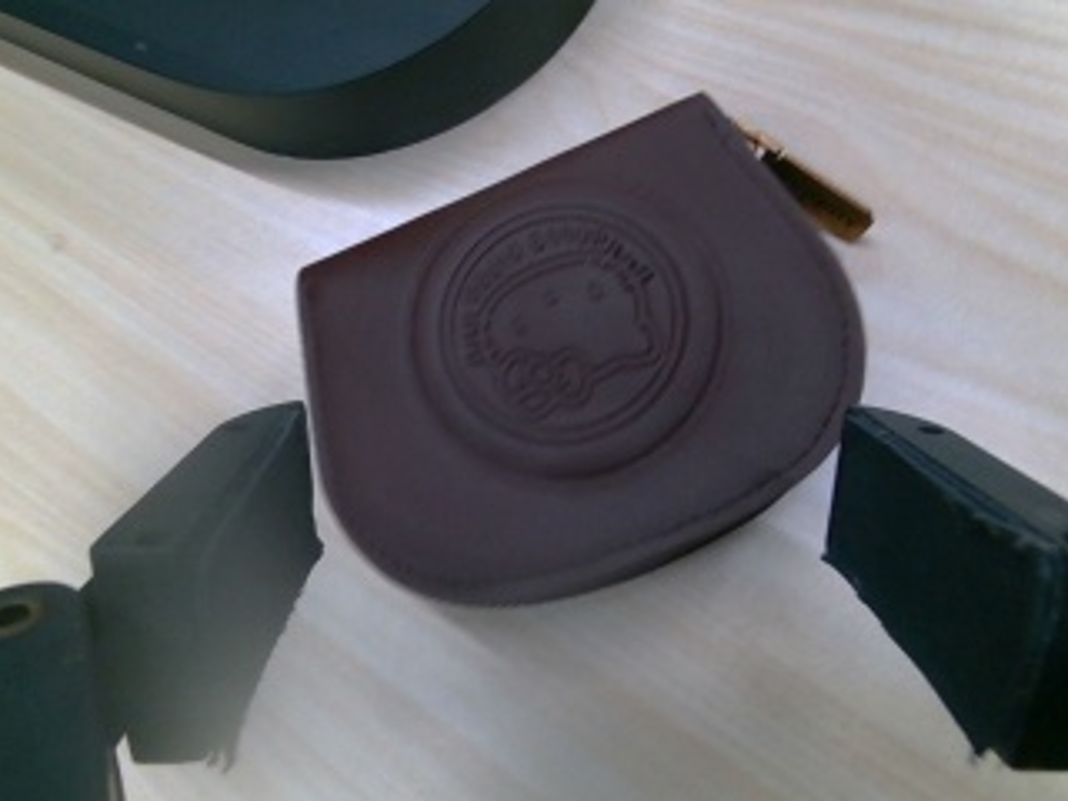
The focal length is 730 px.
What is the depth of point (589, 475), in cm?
13.4
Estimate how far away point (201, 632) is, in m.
0.07
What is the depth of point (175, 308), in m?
0.20
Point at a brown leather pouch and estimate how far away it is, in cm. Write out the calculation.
Pixel: (582, 342)
Edge pixels: (497, 187), (662, 559)
Apparent size = sqrt((662 - 497)**2 + (559 - 187)**2) = 407 px
Real size ~ 8.2 cm
Distance = focal length * real size / apparent size = 730 * 8.2 / 407 = 14.7 cm
